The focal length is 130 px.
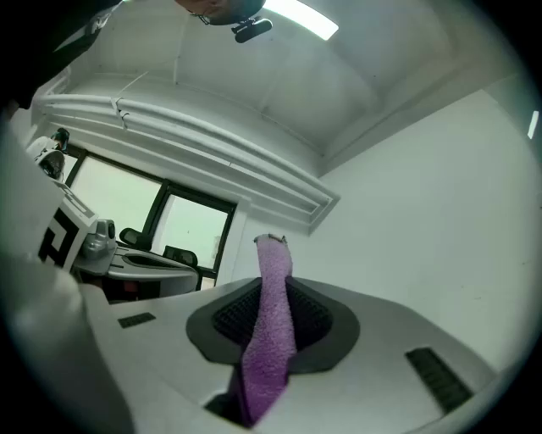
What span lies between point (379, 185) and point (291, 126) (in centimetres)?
165.4

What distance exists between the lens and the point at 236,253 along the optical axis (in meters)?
1.214

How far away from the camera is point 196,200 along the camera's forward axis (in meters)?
1.326

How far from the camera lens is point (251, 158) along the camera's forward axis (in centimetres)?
115.4

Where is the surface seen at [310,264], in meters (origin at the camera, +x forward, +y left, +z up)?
(1.495, -0.437, -0.590)

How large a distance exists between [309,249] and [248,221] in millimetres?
859

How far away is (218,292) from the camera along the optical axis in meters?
0.074

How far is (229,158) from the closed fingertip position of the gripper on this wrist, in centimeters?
120.6

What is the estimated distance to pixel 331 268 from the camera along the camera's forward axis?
4.002 ft

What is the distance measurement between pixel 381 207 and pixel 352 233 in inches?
14.39

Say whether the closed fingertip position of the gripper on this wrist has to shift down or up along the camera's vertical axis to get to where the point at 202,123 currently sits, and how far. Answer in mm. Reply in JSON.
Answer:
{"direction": "up", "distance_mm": 802}

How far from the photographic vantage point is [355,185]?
1.264m

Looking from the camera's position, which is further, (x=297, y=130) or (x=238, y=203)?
(x=297, y=130)

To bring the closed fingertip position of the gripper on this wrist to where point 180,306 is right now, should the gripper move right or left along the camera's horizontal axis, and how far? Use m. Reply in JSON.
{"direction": "left", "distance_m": 0.043}

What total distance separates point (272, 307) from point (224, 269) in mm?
1221

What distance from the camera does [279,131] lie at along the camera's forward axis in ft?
5.957

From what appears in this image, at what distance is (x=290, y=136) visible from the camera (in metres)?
1.906

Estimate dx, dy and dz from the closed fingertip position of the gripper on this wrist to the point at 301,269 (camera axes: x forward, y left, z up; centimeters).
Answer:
(146.2, -34.5, -63.1)

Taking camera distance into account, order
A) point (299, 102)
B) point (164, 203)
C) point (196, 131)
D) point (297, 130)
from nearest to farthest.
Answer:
point (196, 131) < point (164, 203) < point (299, 102) < point (297, 130)

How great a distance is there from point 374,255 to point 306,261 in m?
0.838

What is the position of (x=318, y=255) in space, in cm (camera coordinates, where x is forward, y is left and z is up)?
(143.0, -51.8, -46.4)

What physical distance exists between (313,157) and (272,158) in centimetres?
132.7

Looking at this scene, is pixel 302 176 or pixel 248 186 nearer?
pixel 302 176

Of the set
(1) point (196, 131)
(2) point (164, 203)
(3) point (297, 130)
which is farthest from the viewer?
(3) point (297, 130)

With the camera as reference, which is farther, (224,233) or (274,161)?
(224,233)

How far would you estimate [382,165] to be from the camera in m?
0.997

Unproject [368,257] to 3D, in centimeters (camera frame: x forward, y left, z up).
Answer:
(91.4, -79.4, -34.7)
